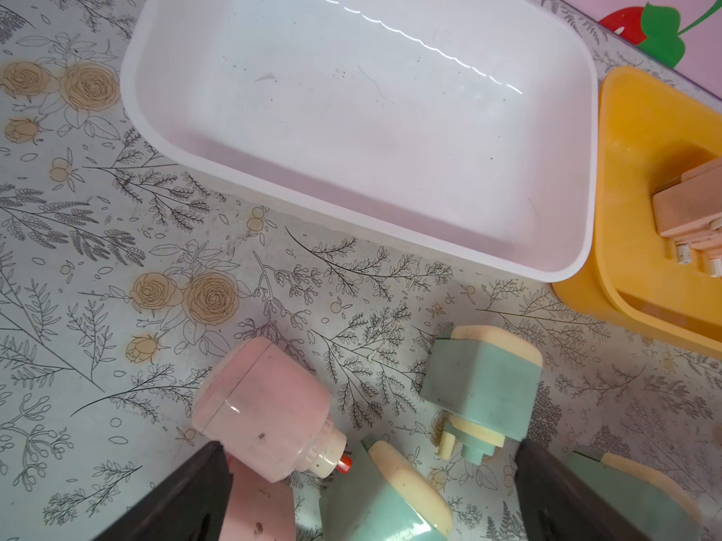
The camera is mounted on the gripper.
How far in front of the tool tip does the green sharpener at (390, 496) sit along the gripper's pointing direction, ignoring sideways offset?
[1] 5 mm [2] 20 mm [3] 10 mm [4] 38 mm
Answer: [4] 38 mm
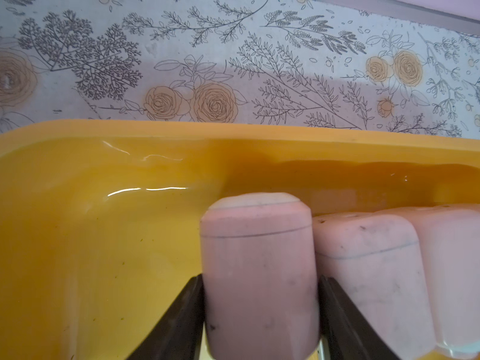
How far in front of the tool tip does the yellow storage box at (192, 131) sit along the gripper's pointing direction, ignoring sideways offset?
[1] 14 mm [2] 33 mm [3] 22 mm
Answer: [2] 33 mm
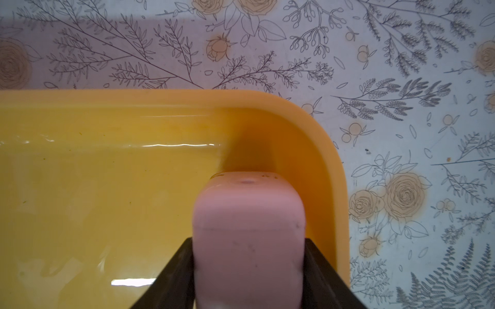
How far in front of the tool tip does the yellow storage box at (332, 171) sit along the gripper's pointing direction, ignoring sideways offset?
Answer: 10 mm
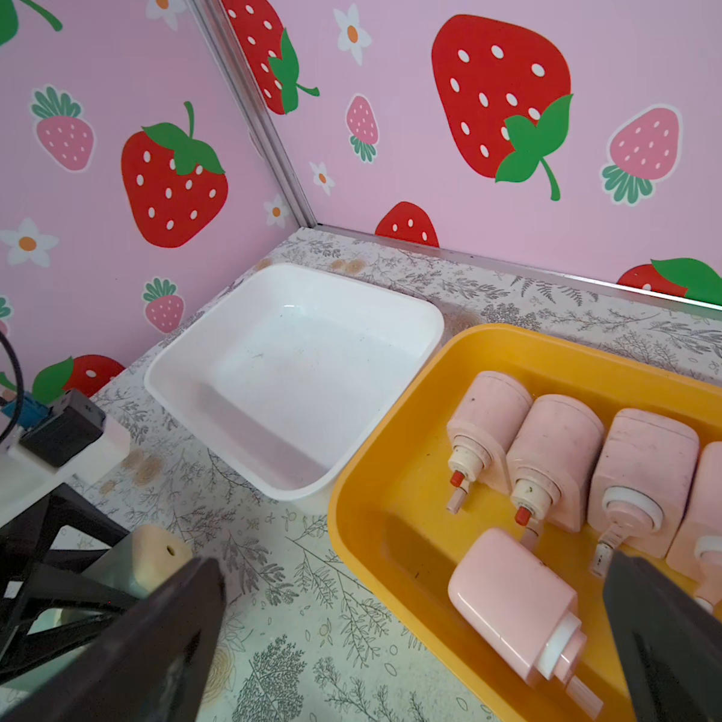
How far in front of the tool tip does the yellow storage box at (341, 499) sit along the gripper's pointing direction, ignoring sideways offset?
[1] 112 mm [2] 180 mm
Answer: [2] 180 mm
